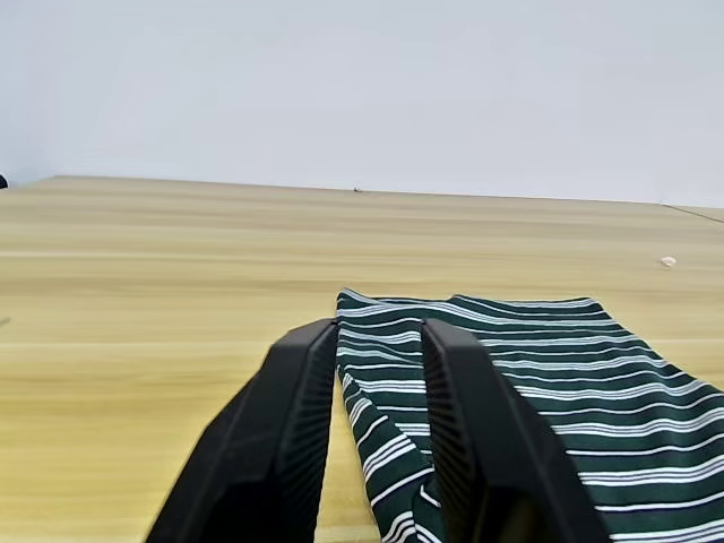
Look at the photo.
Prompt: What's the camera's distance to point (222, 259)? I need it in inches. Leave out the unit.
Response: 15.8

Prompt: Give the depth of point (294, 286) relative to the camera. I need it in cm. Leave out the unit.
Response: 36.4

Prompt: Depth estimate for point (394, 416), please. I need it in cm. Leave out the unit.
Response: 22.4

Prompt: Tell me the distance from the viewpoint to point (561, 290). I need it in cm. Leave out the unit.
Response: 41.5

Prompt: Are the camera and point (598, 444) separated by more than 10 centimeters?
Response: yes

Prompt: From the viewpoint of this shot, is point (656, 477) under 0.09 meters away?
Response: no

